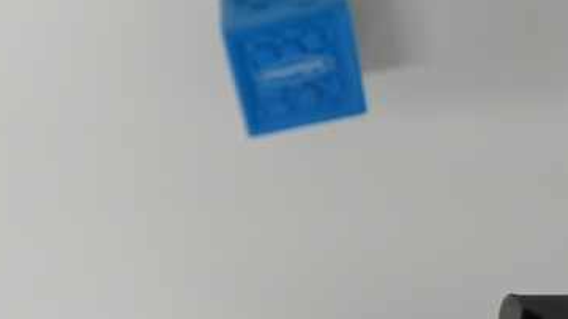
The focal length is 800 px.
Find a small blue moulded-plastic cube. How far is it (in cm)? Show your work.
Location: (287, 30)
Opposite edges: (232, 66), (354, 40)
Size in pixels = √((354 - 232)² + (66 - 40)²) = 125 px
Real size ≈ 5.2 cm
Distance = focal length × real size / size in pixels = 800 × 5.2 / 125 = 33.3 cm
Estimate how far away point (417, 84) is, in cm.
39.5
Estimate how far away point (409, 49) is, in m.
0.388
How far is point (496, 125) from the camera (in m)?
0.402
